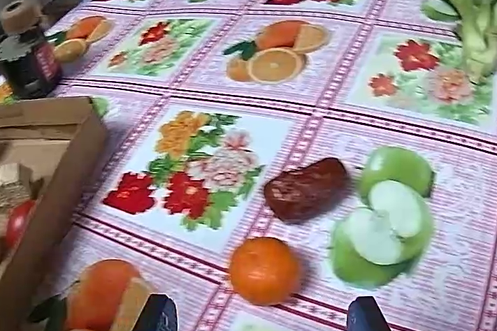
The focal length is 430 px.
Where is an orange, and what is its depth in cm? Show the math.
Location: (263, 271)
Endpoints: (228, 271), (302, 271)
Apparent span = 302 - 228 = 74 px
Actual span: about 3.3 cm
Depth = focal length * actual span / apparent span = 430 * 3.3 / 74 = 19.2 cm
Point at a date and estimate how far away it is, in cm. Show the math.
Location: (305, 190)
Endpoints: (269, 207), (348, 172)
Apparent span = sqrt((348 - 269)^2 + (207 - 172)^2) = 86 px
Actual span: about 4.4 cm
Depth = focal length * actual span / apparent span = 430 * 4.4 / 86 = 22.0 cm
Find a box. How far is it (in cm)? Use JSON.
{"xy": [38, 204], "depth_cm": 22.5}
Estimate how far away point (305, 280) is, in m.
0.20
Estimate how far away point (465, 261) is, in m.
0.19
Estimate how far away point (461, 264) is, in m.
0.19
